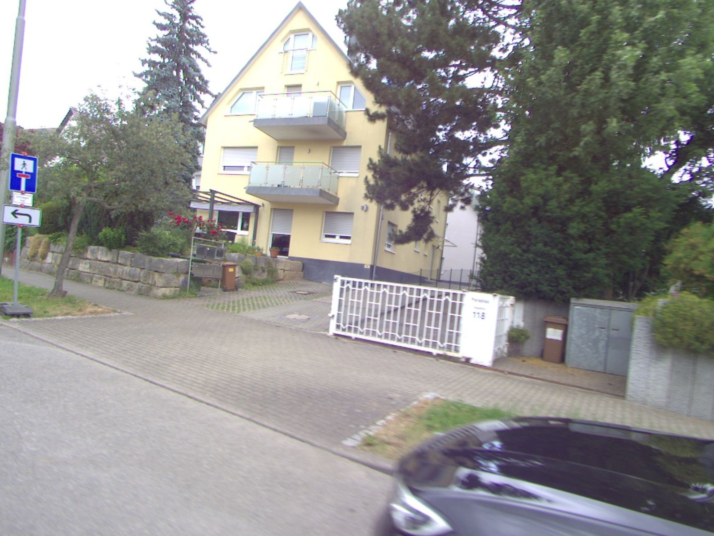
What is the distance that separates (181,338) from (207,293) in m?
6.48

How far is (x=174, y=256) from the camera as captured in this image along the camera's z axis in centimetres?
1449

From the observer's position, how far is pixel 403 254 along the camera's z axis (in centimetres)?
2219

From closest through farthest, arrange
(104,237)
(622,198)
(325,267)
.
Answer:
(622,198) < (104,237) < (325,267)

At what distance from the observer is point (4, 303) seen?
907cm

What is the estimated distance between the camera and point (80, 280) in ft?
48.6

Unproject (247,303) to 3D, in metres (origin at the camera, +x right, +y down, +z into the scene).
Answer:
(-3.26, 1.00, 13.14)

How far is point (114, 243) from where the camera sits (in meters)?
14.0

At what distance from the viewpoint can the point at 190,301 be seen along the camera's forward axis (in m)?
12.8

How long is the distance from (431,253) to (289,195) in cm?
1244

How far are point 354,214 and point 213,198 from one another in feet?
18.8

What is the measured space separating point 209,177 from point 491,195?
16494 mm

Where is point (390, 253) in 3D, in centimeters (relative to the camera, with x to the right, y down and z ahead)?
(152, -63, 2023)

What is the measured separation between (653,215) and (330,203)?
519 inches

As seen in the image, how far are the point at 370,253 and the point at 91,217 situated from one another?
33.4ft

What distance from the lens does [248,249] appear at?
16.8m

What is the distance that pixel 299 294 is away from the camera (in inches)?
604

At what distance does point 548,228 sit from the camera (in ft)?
27.9

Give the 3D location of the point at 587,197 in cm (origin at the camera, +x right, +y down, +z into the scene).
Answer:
(426, -125, 813)

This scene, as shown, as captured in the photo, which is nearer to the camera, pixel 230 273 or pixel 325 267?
pixel 230 273

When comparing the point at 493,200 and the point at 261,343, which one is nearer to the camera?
the point at 261,343

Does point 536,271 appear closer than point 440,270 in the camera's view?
Yes

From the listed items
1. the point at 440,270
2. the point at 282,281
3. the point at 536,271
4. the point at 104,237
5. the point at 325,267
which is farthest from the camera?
the point at 440,270
